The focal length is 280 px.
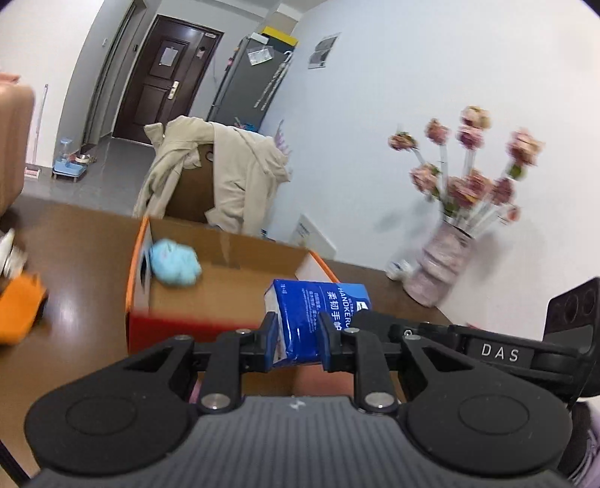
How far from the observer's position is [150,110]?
348.5 centimetres

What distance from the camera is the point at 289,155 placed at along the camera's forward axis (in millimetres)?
1949

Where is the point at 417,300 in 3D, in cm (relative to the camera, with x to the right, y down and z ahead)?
(33.6, 14.2, 74.2)

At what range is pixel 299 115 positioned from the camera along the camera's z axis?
1.938 metres

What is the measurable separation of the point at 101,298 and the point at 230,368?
326 mm

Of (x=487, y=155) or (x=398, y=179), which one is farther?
(x=398, y=179)

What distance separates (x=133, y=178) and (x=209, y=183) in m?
2.075

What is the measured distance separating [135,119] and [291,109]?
2.959 meters

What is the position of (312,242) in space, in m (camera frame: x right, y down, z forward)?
(0.068, -0.042, 1.459)

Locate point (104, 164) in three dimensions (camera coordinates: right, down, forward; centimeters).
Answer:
(-215.7, -95.3, 244.3)

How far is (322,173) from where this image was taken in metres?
1.514

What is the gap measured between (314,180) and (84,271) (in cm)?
140.2

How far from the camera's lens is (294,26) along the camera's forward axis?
2655 millimetres

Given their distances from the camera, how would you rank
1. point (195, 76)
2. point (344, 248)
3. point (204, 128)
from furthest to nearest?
point (195, 76), point (344, 248), point (204, 128)

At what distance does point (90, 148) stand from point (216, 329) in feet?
12.318

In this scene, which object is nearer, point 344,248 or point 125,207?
point 344,248

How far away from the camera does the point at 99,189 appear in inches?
77.77

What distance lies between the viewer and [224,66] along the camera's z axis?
3.517 m

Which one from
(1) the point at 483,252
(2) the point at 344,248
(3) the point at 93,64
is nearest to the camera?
(1) the point at 483,252

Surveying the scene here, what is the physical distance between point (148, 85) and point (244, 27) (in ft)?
5.618

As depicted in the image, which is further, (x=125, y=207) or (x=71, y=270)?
(x=125, y=207)

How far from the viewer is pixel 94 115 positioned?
259.0cm

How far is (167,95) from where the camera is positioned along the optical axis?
11.398ft
